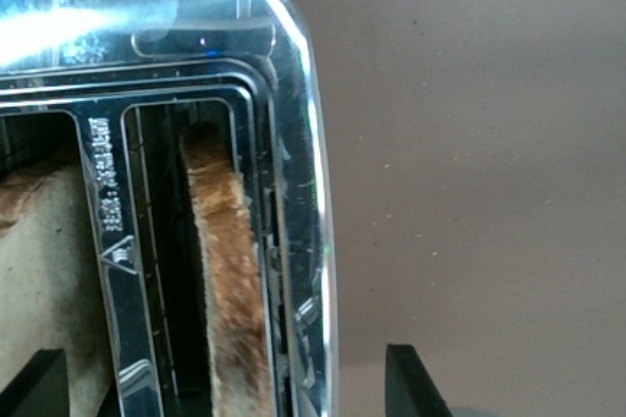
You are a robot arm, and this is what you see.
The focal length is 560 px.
Would a gripper nudging the toaster straight to the image's vertical midline push it right or left?
A) right
B) left
=> A
To nudge the toaster with the gripper, which way should the gripper head, right or left, from the camera's view?
A) right
B) left
=> B
